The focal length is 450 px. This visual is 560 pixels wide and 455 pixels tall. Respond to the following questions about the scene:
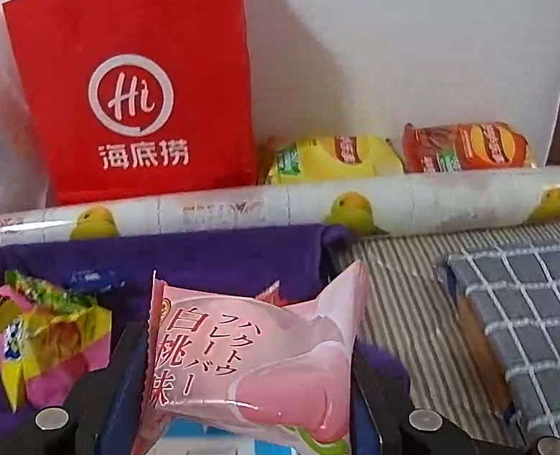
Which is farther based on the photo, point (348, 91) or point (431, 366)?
point (348, 91)

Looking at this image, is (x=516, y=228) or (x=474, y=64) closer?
(x=516, y=228)

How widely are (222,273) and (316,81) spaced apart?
0.863 feet

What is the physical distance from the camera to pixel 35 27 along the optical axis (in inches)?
13.20

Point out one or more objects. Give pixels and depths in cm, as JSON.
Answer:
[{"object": "red paper bag", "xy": [144, 84], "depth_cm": 38.3}, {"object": "pink peach-flavour packet", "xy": [252, 358], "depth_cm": 9.8}]

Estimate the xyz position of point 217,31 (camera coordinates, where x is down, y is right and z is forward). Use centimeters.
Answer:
(-17.3, -5.3, 36.3)

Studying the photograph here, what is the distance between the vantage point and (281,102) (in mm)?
529

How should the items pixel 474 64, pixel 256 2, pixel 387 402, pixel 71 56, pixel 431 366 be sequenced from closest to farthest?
pixel 387 402
pixel 431 366
pixel 71 56
pixel 256 2
pixel 474 64

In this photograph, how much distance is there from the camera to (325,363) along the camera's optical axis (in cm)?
9.1

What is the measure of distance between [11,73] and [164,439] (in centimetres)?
43.9

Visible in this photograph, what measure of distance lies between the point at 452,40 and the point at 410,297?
1.083ft

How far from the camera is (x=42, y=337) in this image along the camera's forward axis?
0.275 metres

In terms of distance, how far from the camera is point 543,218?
1.466 ft

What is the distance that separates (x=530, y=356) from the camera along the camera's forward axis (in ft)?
0.915

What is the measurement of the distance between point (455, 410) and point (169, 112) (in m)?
0.356

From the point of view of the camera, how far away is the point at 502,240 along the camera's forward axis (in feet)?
1.459

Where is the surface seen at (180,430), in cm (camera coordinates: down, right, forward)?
(11.3, -5.3, 22.4)

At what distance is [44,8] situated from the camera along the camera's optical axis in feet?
1.073
